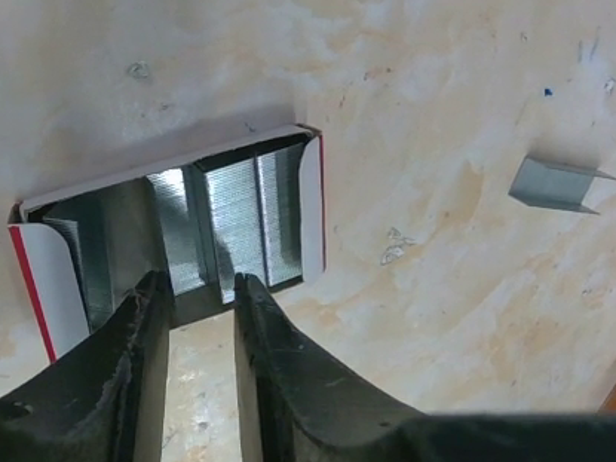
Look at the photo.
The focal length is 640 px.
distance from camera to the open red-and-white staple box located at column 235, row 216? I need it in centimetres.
15.0
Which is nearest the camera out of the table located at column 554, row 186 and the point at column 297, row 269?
point at column 297, row 269
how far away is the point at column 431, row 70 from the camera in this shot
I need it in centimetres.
16.9
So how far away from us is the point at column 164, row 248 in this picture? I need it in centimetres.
14.5
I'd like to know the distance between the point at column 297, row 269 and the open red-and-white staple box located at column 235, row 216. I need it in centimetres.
2.6
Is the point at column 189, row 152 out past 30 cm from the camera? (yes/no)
no
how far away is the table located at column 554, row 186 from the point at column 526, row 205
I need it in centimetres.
1.1
